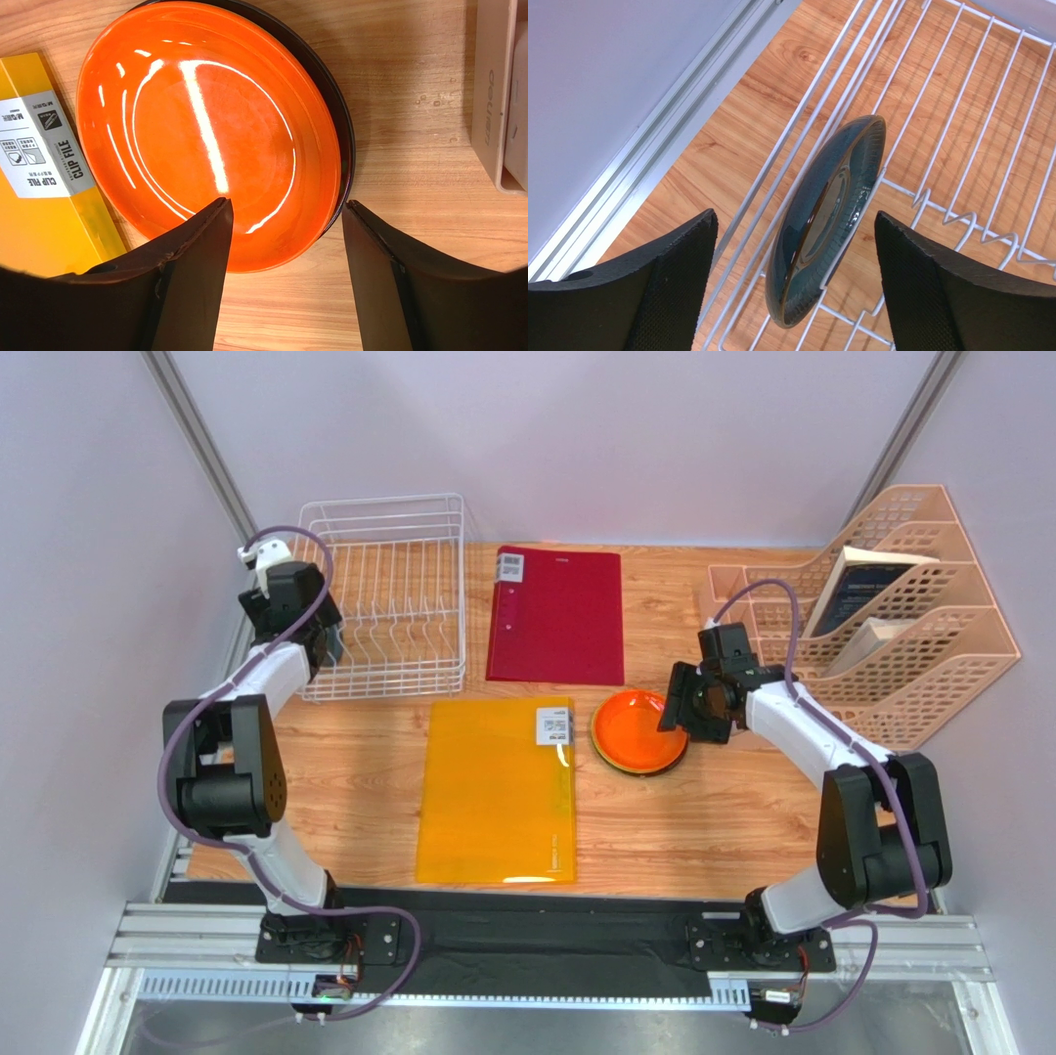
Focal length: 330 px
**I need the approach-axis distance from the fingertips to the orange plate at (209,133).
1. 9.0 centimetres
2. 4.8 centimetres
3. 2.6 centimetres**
2

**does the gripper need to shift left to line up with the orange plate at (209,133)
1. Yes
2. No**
1

